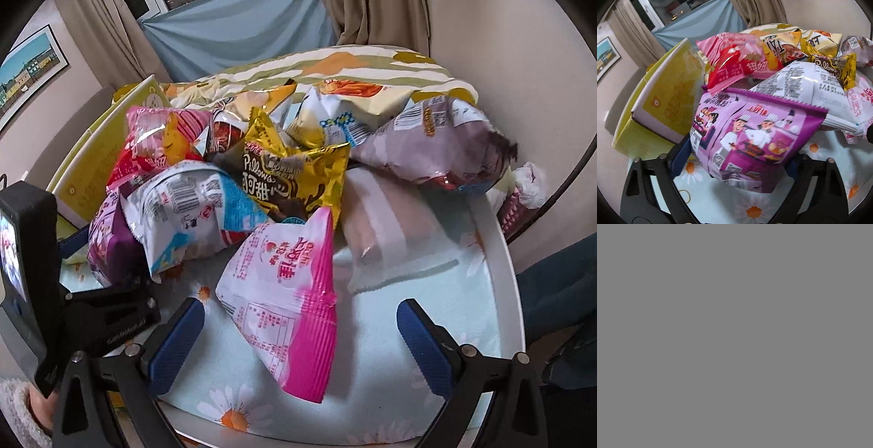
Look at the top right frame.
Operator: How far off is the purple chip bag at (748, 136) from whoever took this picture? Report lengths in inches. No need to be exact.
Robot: 3in
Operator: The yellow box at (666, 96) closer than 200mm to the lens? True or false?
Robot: True
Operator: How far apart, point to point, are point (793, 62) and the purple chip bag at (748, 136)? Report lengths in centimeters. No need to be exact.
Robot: 9cm
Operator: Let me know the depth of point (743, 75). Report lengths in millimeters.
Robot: 115mm
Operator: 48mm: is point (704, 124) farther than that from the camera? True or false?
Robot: True
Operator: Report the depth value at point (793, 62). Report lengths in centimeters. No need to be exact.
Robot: 9cm
